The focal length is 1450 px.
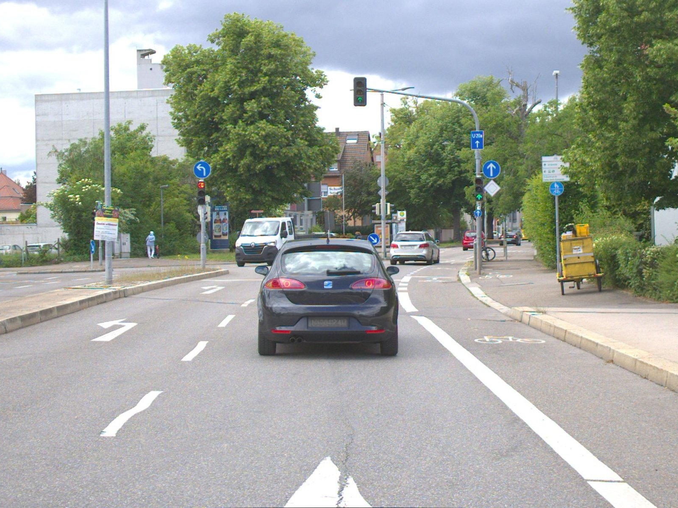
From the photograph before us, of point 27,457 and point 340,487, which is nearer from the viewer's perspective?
point 340,487

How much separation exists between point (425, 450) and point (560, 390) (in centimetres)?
405

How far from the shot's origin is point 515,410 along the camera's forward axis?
1280 cm

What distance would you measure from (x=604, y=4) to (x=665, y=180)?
12.0 ft

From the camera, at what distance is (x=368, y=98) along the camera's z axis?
4908 cm

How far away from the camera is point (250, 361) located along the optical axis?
17.6 metres

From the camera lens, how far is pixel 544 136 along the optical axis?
60733mm

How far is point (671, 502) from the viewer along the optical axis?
8.61 m

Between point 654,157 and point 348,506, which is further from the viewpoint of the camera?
point 654,157

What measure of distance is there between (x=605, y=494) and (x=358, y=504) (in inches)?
62.9

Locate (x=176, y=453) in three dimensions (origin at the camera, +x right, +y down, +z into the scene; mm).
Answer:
(-1151, 1408, 10311)

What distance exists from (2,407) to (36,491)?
4492 mm

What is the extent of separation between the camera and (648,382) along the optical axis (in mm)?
15296

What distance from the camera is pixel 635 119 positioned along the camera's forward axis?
90.4 feet

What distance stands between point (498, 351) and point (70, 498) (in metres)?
11.5

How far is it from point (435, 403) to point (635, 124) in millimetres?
15501

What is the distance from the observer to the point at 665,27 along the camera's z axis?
2720 centimetres

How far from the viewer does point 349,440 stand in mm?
10938

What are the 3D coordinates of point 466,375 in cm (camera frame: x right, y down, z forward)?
(140, 132, 1593)

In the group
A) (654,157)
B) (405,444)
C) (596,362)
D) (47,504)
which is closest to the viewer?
(47,504)

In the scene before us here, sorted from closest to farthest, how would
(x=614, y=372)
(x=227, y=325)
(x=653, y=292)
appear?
(x=614, y=372)
(x=227, y=325)
(x=653, y=292)

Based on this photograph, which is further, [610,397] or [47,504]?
[610,397]

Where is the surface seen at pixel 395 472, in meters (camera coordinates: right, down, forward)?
(0.37, 1.43, 9.54)
